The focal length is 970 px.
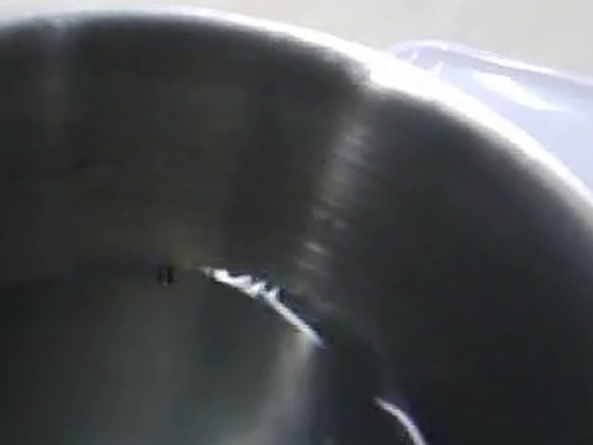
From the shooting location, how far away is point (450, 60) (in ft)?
1.634

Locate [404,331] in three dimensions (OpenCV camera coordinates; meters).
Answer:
(0.013, 0.014, 0.122)

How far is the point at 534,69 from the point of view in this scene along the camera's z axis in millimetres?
496

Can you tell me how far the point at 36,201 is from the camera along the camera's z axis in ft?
0.389

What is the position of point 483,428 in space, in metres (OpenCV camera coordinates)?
(0.021, 0.023, 0.114)

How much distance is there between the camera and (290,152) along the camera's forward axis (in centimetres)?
11.8

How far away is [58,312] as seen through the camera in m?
0.130

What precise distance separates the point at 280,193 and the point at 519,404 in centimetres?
3.7

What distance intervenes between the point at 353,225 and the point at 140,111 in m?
0.029

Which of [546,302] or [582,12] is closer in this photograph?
[546,302]

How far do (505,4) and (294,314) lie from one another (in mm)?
445

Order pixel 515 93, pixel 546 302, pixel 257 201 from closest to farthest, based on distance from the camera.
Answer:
pixel 546 302
pixel 257 201
pixel 515 93

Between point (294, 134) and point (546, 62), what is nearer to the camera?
point (294, 134)

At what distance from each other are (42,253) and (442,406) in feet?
0.177

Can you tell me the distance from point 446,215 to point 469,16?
1.450 feet

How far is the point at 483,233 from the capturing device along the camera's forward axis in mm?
108

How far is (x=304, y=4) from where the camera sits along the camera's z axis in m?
0.535

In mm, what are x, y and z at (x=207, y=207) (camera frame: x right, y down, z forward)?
(-11, -2, 125)

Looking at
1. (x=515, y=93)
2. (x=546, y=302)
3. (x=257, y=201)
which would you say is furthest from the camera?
(x=515, y=93)

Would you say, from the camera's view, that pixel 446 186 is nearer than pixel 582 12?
Yes

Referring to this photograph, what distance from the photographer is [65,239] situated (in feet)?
0.409

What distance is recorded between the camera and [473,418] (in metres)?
0.116
